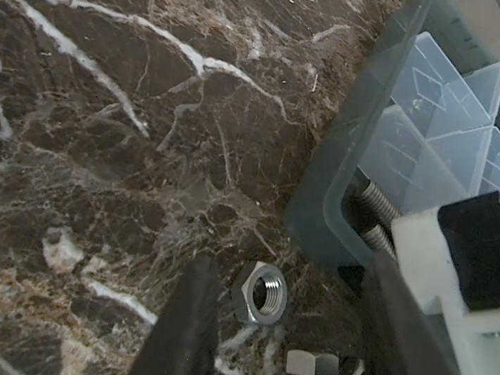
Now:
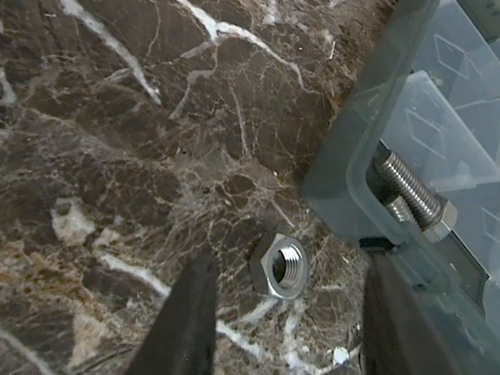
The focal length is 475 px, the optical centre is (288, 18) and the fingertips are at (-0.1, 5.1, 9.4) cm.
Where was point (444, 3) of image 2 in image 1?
[420, 38]
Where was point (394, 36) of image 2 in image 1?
[375, 68]
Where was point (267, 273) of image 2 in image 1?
[248, 300]
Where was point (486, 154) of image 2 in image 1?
[459, 184]
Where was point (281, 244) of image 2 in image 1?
[262, 272]
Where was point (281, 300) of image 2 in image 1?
[261, 326]
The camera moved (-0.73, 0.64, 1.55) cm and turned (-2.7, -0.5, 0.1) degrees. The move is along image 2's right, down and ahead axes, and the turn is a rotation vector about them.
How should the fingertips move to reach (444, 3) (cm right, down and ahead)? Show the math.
Same point in image 1: (420, 38)
Lens distortion: small
With the camera's turn undone = (420, 38) rotated by (2.7, 0.5, -0.1) degrees = (424, 15)
Parallax in x = 424 − 444 = -20 px
Pixels from centre = 424 − 288 = 136 px
Depth = (focal length × move right − pixels from centre × move ahead) / parallax = (475 × (-0.73) − 136 × 1.55) / (-20) = (-346.75 − 210.8) / (-20) = -557.55 / (-20) = 27.9 cm
Right of the camera = (x − centre x) × depth / focal length = (444 − 288) × 27.9 / 475 = 9.2 cm
Down from the camera = (y − centre y) × depth / focal length = (3 − 18) × 27.9 / 475 = -0.9 cm
From the fingertips = (right, down, depth) − fingertips = (9.2, -0.9, 27.9) − (-0.1, 5.1, 9.4) = (9.3, -6.0, 18.5) cm
Is that point where the fingertips would close? no
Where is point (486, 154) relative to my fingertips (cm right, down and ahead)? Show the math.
Same point in image 1: (459, 184)
Lens distortion: small
With the camera's turn undone = (459, 184) rotated by (2.7, 0.5, -0.1) degrees = (461, 159)
Parallax in x = 461 − 486 = -25 px
Pixels from centre = 461 − 288 = 173 px
Depth = (focal length × move right − pixels from centre × move ahead) / parallax = (475 × (-0.73) − 173 × 1.55) / (-25) = (-346.75 − 268.15) / (-25) = -614.9 / (-25) = 24.6 cm
Right of the camera ≈ 10.3 cm
Down from the camera ≈ 6.6 cm
From the fingertips = (right, down, depth) − fingertips = (10.3, 6.6, 24.6) − (-0.1, 5.1, 9.4) = (10.4, 1.5, 15.2) cm
Is that point where the fingertips would close? no
